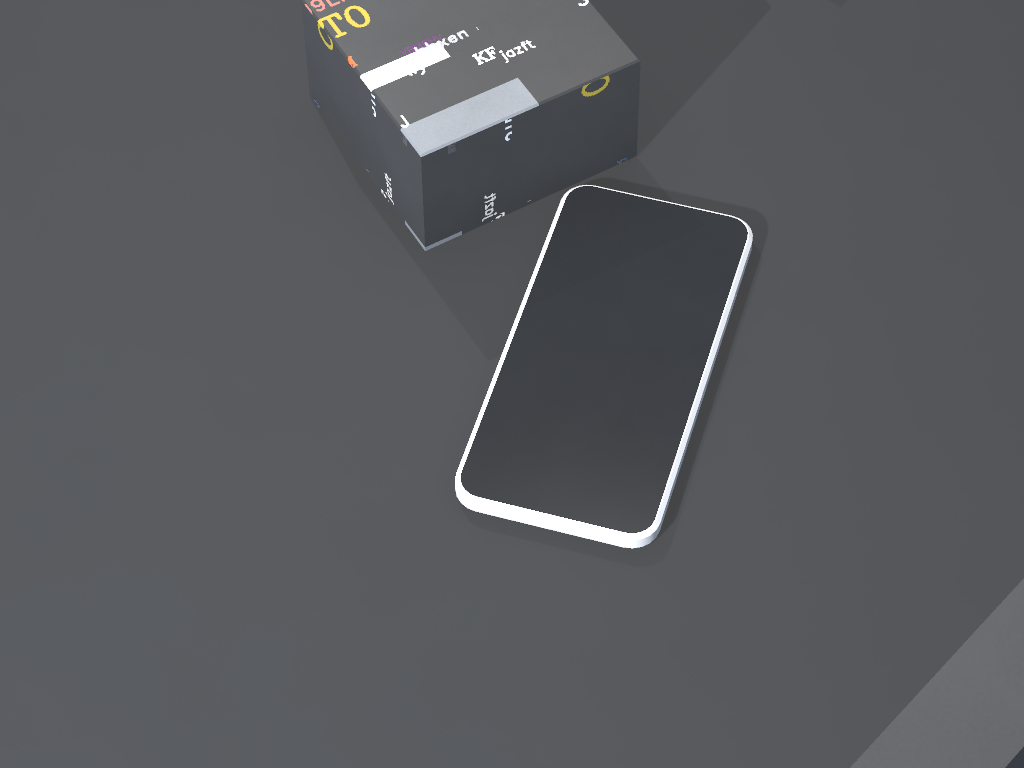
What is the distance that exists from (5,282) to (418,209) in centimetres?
16.1

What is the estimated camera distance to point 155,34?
119.7 cm

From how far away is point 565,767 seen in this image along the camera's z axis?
0.986 m

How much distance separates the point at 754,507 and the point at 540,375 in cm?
9.4

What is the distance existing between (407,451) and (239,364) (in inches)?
2.98

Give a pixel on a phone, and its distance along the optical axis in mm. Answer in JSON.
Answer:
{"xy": [606, 367], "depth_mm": 1080}

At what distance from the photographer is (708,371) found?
42.51 inches

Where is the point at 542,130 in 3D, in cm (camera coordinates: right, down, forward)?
(1.2, -9.7, 110.9)

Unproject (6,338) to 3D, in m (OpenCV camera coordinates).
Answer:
(-0.191, -0.017, 1.100)

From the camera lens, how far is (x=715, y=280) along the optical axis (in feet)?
3.624

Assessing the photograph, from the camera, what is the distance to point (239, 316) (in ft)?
3.628

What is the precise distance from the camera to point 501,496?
1.044m

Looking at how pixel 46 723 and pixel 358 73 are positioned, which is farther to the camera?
pixel 358 73

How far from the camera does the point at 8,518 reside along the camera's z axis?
1.050 m

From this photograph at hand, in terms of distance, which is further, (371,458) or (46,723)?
(371,458)

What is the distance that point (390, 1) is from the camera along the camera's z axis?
3.705 feet

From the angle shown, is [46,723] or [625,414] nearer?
[46,723]

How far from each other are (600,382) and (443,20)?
159 millimetres
